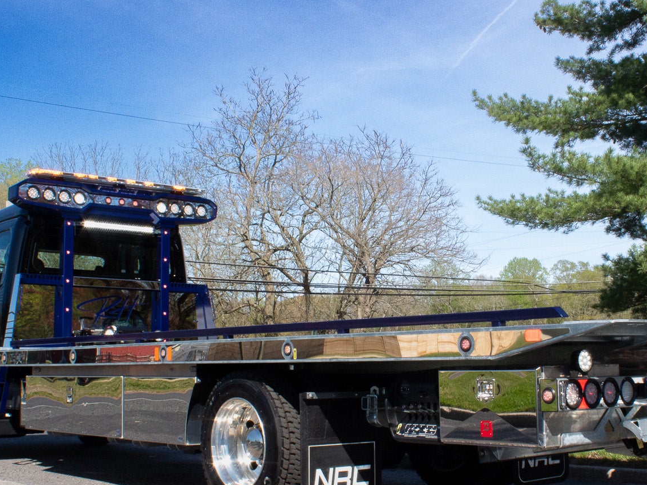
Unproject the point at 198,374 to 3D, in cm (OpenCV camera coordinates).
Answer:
(-95, 101, 646)

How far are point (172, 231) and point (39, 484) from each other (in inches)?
130

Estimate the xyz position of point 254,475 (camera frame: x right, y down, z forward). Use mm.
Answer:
(-496, 1676, 6064)

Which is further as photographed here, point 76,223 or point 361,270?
point 361,270

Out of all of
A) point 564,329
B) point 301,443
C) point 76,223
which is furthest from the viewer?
point 76,223

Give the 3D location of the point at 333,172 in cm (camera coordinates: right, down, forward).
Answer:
(35, -249, 3014)

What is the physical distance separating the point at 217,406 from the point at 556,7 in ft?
41.8

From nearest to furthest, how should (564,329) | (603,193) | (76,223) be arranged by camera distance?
1. (564,329)
2. (76,223)
3. (603,193)

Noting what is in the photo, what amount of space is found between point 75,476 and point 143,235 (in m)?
2.86

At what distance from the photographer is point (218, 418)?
6.20 metres

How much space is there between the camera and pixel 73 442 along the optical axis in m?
12.2

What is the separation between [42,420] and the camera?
834 centimetres

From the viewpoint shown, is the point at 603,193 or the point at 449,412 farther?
the point at 603,193

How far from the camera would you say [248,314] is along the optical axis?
30.6 meters

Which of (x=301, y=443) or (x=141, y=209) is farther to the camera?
(x=141, y=209)

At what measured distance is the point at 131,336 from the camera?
23.8 feet

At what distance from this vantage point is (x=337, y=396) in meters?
5.69

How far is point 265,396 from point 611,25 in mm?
12984

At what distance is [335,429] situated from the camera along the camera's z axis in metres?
5.64

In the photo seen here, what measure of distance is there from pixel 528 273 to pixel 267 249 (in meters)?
46.1

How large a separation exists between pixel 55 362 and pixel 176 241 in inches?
100

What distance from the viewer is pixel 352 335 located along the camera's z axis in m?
5.15

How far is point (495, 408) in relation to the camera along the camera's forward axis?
4552 mm
